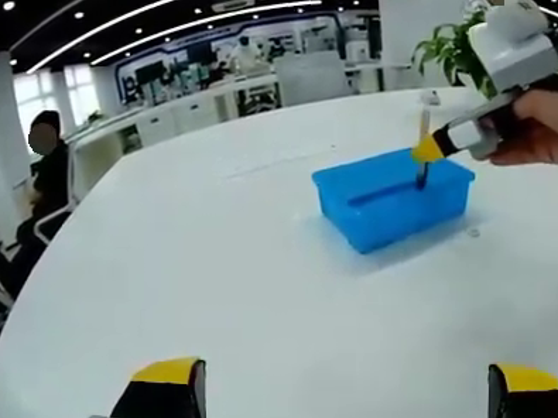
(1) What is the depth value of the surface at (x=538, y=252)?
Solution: Estimated at 22.3 centimetres.
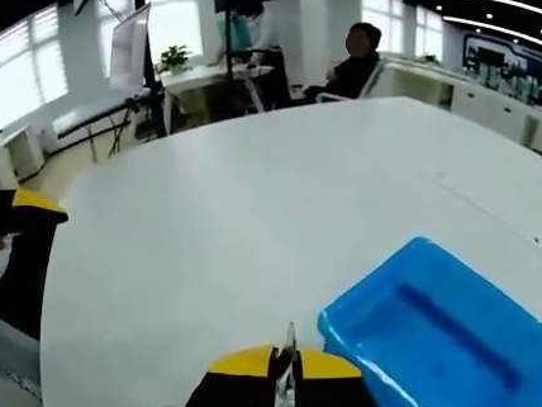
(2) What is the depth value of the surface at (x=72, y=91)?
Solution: Estimated at 304.7 centimetres.
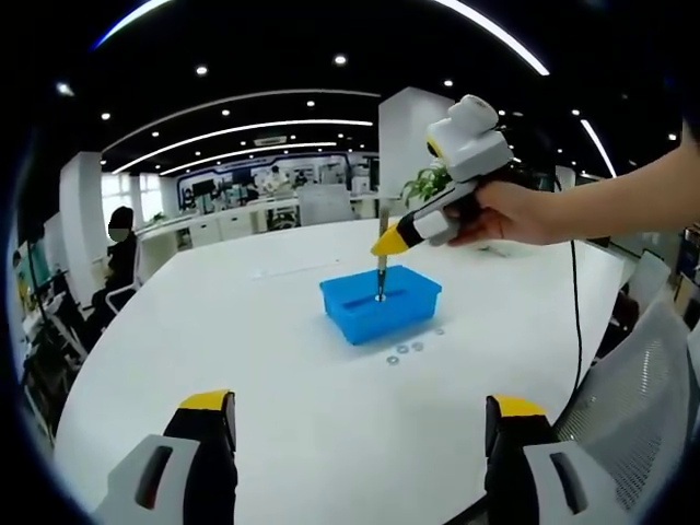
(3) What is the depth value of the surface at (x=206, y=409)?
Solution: Estimated at 6.9 centimetres.
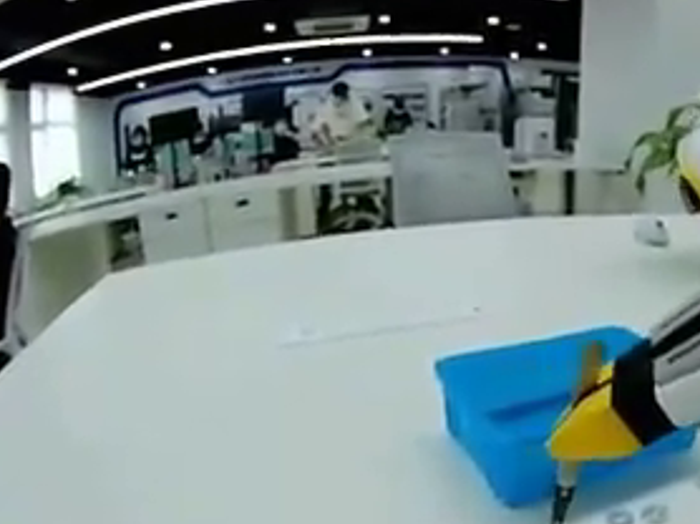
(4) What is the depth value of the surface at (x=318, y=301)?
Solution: Estimated at 71.2 centimetres.
